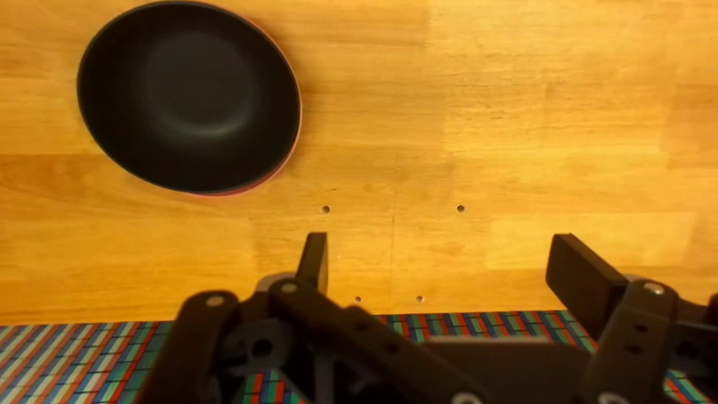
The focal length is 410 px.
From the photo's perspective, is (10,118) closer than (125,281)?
Yes

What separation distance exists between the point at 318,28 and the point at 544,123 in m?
0.263

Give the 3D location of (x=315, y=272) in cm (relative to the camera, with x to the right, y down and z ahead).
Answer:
(-1.4, 2.1, 12.6)

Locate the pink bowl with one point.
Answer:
(245, 186)

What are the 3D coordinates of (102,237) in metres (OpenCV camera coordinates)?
(-0.298, 0.039, 0.476)

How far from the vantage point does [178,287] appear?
506 mm

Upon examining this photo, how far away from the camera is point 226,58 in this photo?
0.401 m

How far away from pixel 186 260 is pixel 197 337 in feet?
1.433

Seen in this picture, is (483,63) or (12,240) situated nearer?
(483,63)

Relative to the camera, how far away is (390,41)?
412 millimetres

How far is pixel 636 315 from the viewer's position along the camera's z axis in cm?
9.6

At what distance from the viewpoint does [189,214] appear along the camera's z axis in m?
0.471

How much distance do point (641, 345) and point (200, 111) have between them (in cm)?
41.7

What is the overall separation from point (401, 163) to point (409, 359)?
391 mm

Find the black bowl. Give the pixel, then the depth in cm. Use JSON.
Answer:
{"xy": [193, 96], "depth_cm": 41.1}

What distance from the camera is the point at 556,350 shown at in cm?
9.3

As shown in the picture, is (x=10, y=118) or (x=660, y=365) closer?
(x=660, y=365)

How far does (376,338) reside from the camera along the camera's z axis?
0.287 ft

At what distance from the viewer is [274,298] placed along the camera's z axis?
0.110 m
